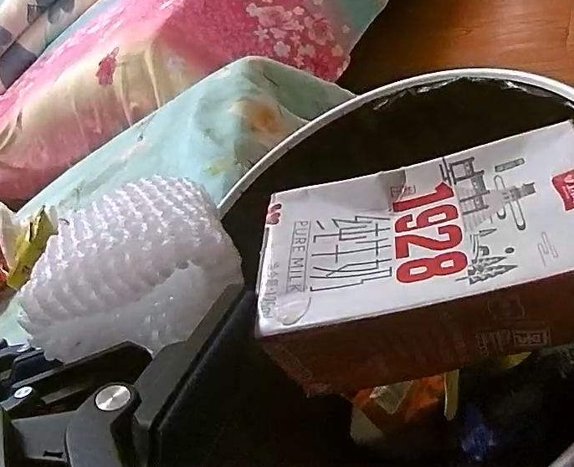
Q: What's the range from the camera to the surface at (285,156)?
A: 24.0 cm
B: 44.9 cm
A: A
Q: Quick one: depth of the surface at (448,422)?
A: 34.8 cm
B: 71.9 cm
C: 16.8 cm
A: C
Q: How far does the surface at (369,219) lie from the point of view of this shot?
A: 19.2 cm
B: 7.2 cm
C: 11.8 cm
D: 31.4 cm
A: C
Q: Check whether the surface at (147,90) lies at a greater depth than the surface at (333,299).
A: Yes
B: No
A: A
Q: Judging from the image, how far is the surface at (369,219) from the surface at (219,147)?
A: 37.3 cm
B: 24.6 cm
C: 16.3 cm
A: B
